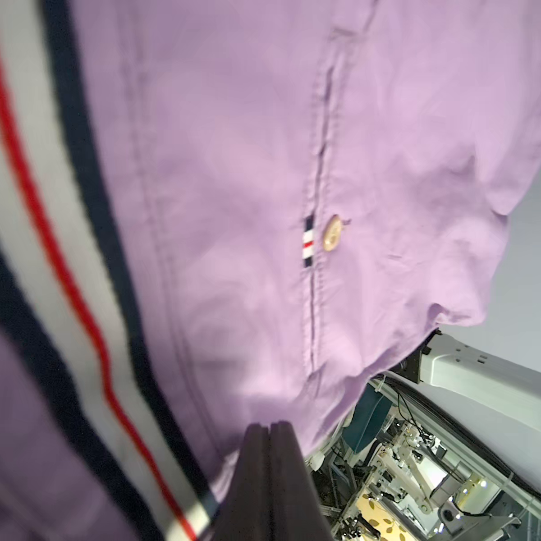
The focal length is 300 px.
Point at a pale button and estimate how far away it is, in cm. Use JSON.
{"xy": [335, 226], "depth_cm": 11.0}
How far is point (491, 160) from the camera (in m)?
0.183
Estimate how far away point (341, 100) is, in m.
0.081
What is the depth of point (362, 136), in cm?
9.7
